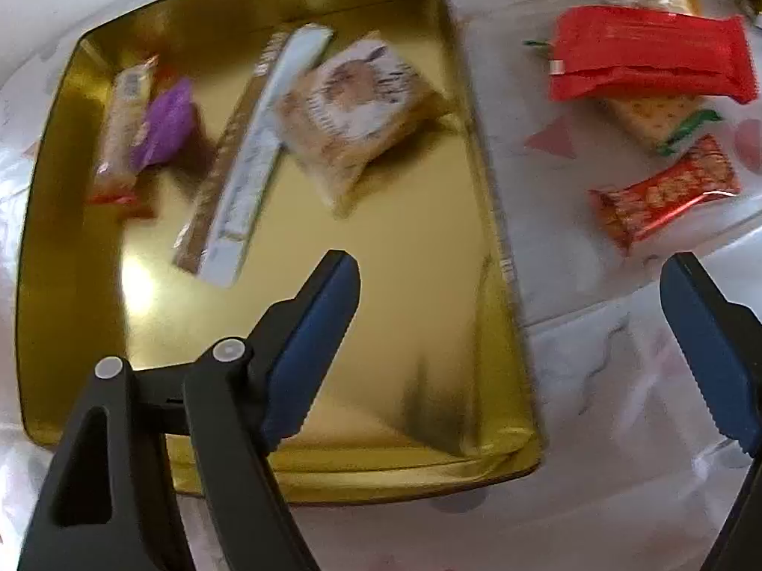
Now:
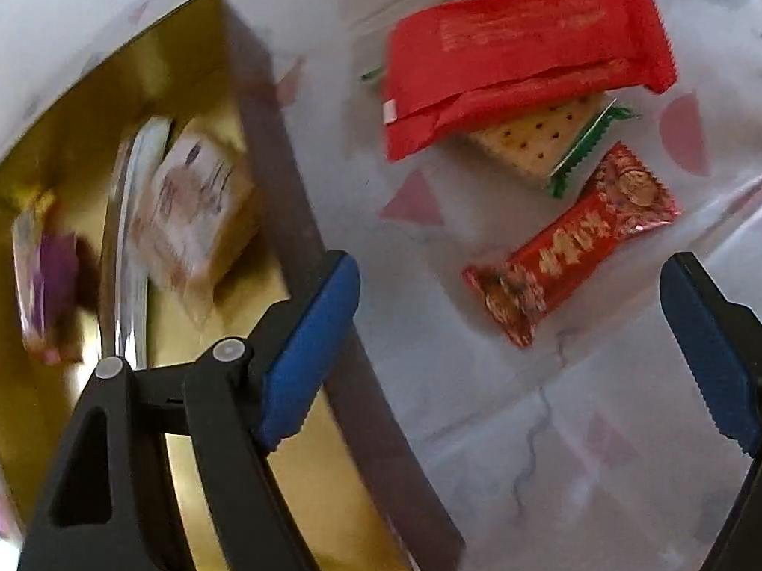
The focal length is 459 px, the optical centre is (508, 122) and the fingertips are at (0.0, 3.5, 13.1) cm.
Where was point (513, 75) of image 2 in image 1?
[652, 65]
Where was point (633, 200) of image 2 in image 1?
[713, 173]
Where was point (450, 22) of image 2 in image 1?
[613, 19]
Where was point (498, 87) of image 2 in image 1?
[641, 70]
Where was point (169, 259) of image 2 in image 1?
[325, 131]
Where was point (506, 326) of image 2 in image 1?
[614, 238]
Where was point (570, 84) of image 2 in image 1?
[689, 82]
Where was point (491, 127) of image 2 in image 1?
[626, 98]
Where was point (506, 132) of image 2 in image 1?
[636, 104]
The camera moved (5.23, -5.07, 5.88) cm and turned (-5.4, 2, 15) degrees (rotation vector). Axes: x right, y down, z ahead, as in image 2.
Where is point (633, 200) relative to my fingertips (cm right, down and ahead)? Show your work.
In image 1: (713, 173)
Lens distortion: large, but it has little effect on this depth
With the camera's turn undone = (713, 173) rotated by (5.4, -2, -15) degrees = (695, 78)
Disparity in y = 78 - 200 = -122 px
Pixels from centre = 78 - 122 = -44 px
Depth = (focal length * move down - pixels from centre * move ahead) / disparity = (459 * (-5.07) - (-44) * 5.88) / (-122) = (-2327.13 - (-258.72)) / (-122) = -2068.41 / (-122) = 17.0 cm
Right of the camera ≈ 4.8 cm
Down from the camera ≈ 3.0 cm
Offset = (right, down, depth) - fingertips = (4.8, 3.0, 17.0) - (0.0, 3.5, 13.1) = (4.8, -0.5, 3.9) cm
Would closing now pinch that exact spot? no
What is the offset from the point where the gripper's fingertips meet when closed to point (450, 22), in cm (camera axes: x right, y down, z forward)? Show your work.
In image 1: (613, 19)
Lens distortion: small
With the camera's turn undone = (613, 19) rotated by (5.4, -2, -15) degrees = (563, -49)
Disparity in x = 563 - 450 = 113 px
Pixels from centre = 563 - 508 = 55 px
Depth = (focal length * move right - pixels from centre * move ahead) / disparity = (459 * 5.23 - 55 * 5.88) / 113 = (2400.57 - 323.4) / 113 = 2077.17 / 113 = 18.4 cm
Right of the camera = (x - centre x) * depth / focal length = (450 - 508) * 18.4 / 459 = -2.3 cm
Down from the camera = (y - centre y) * depth / focal length = (22 - 122) * 18.4 / 459 = -4.0 cm
Offset = (right, down, depth) - fingertips = (-2.3, -4.0, 18.4) - (0.0, 3.5, 13.1) = (-2.3, -7.5, 5.3) cm
Would closing now pinch that exact spot? no
